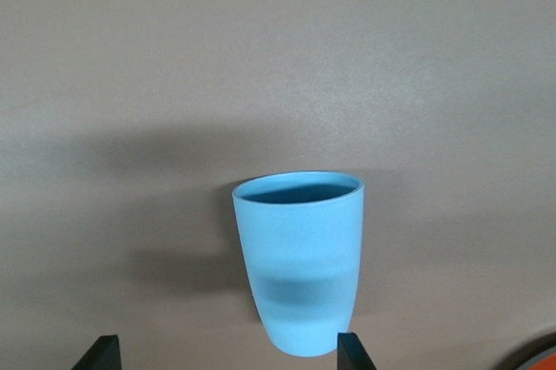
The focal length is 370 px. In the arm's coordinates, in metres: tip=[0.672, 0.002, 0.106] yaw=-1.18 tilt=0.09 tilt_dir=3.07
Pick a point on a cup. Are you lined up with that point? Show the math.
Cup: at (302, 262)
Going straight down, the gripper lands at: (243, 256)
Offset right in the picture ≈ 0.036 m
Offset up in the picture ≈ 0.020 m
Picture right, in the arm's axes = (cos(yaw), sin(yaw)) = (cos(-1.18), sin(-1.18)) = (0.381, -0.925)
Picture up, in the arm's axes = (-sin(yaw), cos(yaw)) = (0.925, 0.381)
Move = offset right * picture right + offset up * picture up = 0.036 * (0.381, -0.925) + 0.020 * (0.925, 0.381) = (0.032, -0.026) m
New position = tip + move = (0.672, 0.002) + (0.032, -0.026) = (0.704, -0.024) m
Distance to move = sqrt(0.032^2 + (-0.026)^2) = 0.041 m
Lined up (within 0.02 m)? 0.041 >= 0.02, so no
